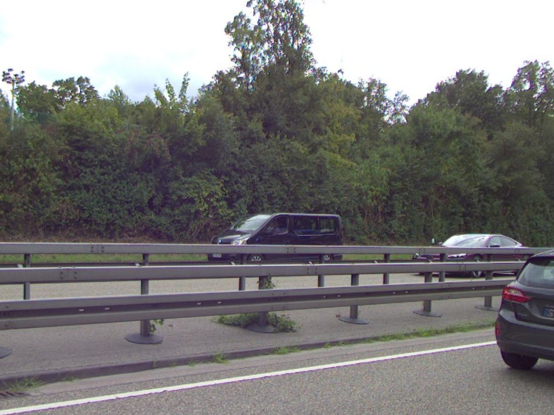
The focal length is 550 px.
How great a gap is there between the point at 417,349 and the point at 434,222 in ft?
108

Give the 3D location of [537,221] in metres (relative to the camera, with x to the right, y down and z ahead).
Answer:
(20.97, 1.20, 49.93)

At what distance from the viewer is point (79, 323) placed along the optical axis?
7.14m

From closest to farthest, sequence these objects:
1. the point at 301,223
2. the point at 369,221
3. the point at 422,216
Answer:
the point at 301,223 < the point at 369,221 < the point at 422,216

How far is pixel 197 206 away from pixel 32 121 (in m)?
8.87

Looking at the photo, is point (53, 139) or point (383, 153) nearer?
point (53, 139)

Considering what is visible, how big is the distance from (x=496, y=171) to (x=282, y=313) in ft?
131

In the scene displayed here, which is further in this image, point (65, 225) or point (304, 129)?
point (304, 129)

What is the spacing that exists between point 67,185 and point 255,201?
42.3ft

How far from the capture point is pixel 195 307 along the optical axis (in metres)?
7.21

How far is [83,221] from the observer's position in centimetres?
2403

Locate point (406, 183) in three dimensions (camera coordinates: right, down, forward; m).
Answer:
(8.15, -1.45, 37.96)

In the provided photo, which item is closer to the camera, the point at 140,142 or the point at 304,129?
the point at 140,142

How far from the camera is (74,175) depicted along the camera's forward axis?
2384 cm

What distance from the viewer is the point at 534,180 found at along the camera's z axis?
4621 cm

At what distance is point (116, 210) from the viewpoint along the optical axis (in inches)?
970

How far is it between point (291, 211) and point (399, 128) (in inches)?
527

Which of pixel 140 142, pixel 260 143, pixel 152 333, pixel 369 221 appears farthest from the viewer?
pixel 369 221

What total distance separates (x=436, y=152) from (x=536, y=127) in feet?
61.4

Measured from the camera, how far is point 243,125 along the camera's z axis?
31.6m

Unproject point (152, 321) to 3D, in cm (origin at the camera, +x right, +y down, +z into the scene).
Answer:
(-176, 156, 764)

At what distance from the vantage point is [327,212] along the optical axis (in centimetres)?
3457

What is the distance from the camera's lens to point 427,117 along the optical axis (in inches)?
1560
